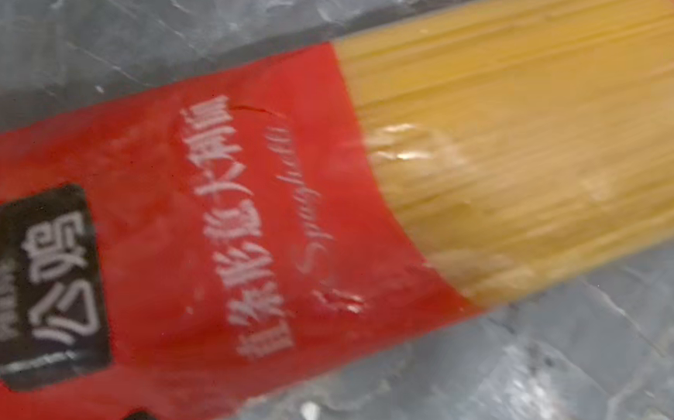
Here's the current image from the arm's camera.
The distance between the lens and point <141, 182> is 12.9 cm.
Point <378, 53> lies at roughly 14.1 cm from the camera.
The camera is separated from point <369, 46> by 14.2 cm.
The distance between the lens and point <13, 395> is 12.2 cm.
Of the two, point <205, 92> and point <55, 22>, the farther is point <55, 22>.
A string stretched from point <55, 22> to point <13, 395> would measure 9.9 cm.
